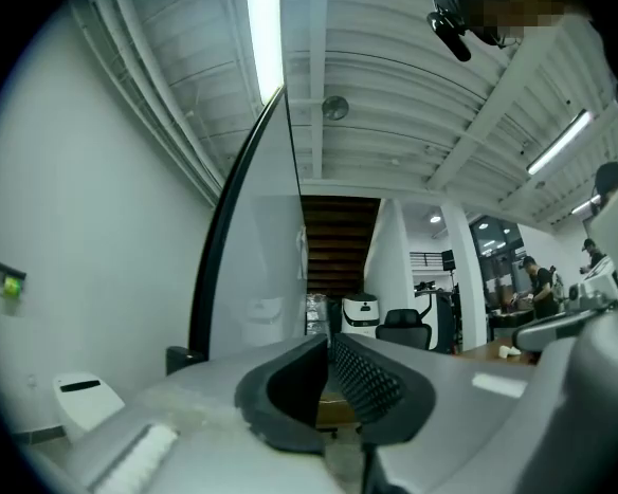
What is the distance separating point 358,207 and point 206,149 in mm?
2273

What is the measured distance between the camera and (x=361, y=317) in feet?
7.12

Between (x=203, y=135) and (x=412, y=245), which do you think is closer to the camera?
(x=203, y=135)

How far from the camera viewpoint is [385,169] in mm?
1886

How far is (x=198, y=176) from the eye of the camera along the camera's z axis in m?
1.81

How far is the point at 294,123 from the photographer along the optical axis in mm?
1438

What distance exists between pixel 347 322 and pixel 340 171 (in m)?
2.15

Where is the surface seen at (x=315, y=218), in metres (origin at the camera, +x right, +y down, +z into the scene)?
(0.105, -0.451, 2.490)

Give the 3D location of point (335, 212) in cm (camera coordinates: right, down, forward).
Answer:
(42.9, -56.4, 250.8)

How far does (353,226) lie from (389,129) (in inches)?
63.45

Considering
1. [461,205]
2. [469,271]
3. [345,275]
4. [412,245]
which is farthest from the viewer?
[412,245]

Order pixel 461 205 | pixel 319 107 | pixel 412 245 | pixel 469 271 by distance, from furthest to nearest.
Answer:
pixel 412 245 → pixel 461 205 → pixel 469 271 → pixel 319 107

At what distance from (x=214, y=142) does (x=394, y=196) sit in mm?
2413

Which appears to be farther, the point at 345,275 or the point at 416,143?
the point at 345,275

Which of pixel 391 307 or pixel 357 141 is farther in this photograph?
pixel 391 307

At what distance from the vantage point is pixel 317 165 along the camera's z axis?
1.73 meters

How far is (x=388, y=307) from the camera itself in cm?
203.3

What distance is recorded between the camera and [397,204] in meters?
2.05

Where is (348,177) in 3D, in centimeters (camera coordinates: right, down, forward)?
(50.2, -91.1, 193.4)

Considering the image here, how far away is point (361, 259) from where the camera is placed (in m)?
3.00

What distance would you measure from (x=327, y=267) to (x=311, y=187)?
5.337ft

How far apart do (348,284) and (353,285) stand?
11.9cm

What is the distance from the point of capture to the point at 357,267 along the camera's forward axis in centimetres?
307.9
